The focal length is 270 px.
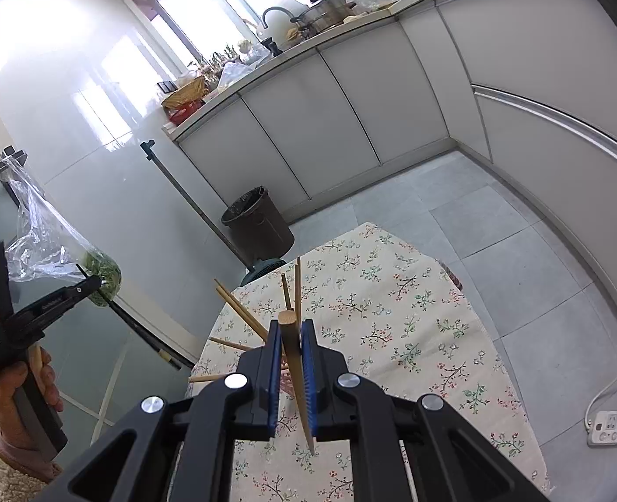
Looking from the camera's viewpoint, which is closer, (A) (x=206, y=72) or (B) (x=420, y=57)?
(B) (x=420, y=57)

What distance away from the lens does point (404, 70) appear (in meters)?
0.964

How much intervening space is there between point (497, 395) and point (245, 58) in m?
1.942

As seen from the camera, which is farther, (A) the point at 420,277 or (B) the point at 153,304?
(B) the point at 153,304

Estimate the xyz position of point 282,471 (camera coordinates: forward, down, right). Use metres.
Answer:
(0.313, 0.341, -0.035)

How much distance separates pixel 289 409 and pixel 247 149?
1.142 metres

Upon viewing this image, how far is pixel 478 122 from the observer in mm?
787

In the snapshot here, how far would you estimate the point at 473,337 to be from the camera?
33.0cm

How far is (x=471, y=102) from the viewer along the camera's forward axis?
2.436 feet

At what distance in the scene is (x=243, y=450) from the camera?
0.368 m

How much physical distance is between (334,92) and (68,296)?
120.2 centimetres

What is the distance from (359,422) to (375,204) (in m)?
1.223

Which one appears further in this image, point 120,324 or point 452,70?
point 452,70

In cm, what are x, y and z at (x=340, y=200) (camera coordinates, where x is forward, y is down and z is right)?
(139.7, -26.6, 16.8)

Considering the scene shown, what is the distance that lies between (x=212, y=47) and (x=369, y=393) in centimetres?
208.9

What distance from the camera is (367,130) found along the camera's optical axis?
116.2cm

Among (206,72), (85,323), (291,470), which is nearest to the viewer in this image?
(291,470)

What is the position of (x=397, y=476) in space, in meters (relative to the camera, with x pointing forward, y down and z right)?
(0.042, 0.050, 0.021)

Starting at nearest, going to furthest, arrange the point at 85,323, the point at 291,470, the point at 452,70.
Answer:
the point at 291,470 < the point at 85,323 < the point at 452,70

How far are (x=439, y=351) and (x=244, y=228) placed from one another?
989 mm

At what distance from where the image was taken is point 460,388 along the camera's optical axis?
0.289 meters

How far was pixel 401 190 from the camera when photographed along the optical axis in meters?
1.187

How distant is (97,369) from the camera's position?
1.278ft
